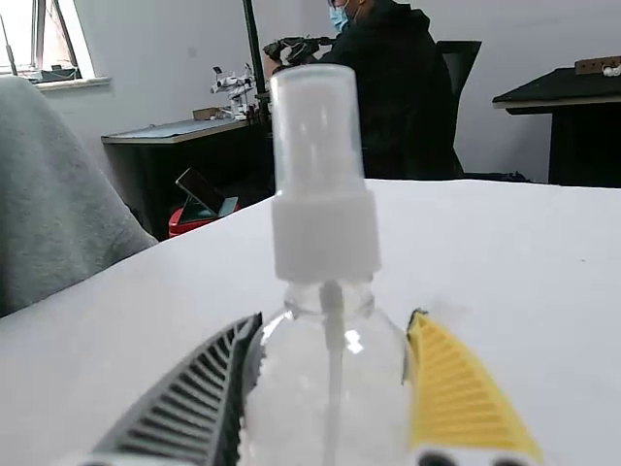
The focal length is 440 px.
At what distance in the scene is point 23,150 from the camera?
35.4 cm

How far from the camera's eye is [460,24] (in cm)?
198.0

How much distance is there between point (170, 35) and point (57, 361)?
2480mm

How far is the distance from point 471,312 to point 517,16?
1.98 m

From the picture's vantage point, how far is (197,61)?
2517mm

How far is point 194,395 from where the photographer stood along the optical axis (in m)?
0.09

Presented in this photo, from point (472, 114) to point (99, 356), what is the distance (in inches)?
81.63

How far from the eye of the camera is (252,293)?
316 millimetres

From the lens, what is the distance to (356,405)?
103mm

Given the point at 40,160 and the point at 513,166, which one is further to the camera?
the point at 513,166

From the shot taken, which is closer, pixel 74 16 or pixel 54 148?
pixel 54 148

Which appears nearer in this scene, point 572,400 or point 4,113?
point 572,400

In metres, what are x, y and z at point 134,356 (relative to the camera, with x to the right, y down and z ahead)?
(-0.107, 0.074, 0.265)

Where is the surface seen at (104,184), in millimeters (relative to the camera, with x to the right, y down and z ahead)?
(-196, -46, 416)

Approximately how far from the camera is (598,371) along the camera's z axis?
0.21 metres

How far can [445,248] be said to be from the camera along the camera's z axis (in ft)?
1.14

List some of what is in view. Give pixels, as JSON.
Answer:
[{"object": "capped bottle", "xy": [323, 174]}]
